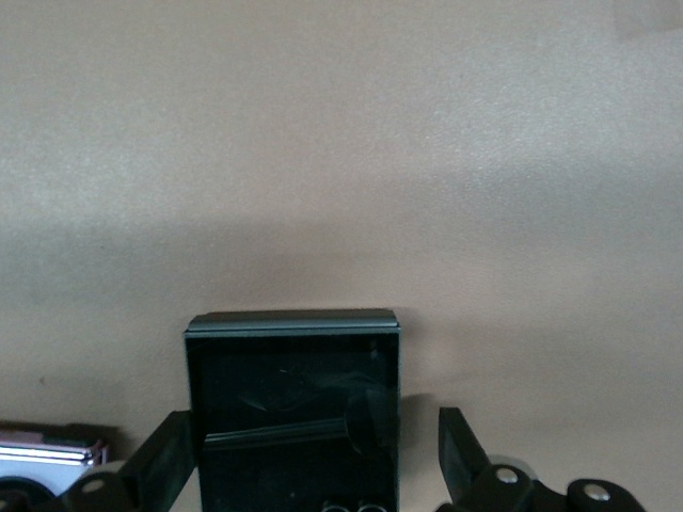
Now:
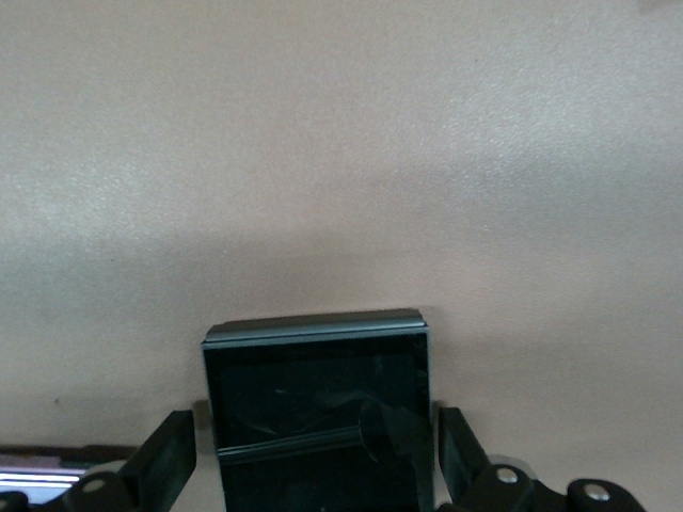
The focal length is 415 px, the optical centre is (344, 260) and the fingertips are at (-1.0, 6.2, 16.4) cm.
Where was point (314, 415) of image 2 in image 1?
[293, 406]
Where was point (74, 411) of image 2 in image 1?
[58, 390]
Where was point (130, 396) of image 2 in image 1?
[114, 378]
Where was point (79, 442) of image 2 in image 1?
[62, 420]
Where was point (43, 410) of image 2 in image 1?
[28, 388]
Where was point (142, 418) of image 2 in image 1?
[124, 400]
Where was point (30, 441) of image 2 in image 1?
[14, 416]
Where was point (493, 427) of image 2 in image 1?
[473, 415]
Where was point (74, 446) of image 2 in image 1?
[56, 424]
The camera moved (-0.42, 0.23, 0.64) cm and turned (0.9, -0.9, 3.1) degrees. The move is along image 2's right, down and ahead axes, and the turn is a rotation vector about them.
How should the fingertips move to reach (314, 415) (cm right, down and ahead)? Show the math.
Match in image 1: (293, 406)
Lens distortion: small
Corrected for the turn = (293, 406) rotated by (-0.9, 0.9, -3.1) degrees = (308, 415)
Disparity in x = 308 − 314 = -6 px, too small to triangulate
Depth by eye ≈ 13.3 cm
Right of the camera = (x − centre x) × depth ÷ focal length = (314 − 344) × 13.3 ÷ 415 = -1.0 cm
Down from the camera = (y − centre y) × depth ÷ focal length = (415 − 260) × 13.3 ÷ 415 = 5.0 cm
Offset = (right, down, depth) − fingertips = (-1.0, 5.0, 13.3) − (-1.0, 6.2, 16.4) = (0.0, -1.2, -3.1) cm
Between the fingers? maybe
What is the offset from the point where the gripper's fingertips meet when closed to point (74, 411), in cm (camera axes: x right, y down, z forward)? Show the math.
Match in image 1: (58, 390)
Lens distortion: small
Corrected for the turn = (58, 390) rotated by (-0.9, 0.9, -3.1) degrees = (74, 411)
Disparity in x = 74 − 74 = 0 px, too small to triangulate
Depth by eye ≈ 14.5 cm
Right of the camera ≈ -9.6 cm
Down from the camera ≈ 5.3 cm
Offset = (right, down, depth) − fingertips = (-9.6, 5.3, 14.5) − (-1.0, 6.2, 16.4) = (-8.6, -0.9, -1.9) cm
Between the fingers? no
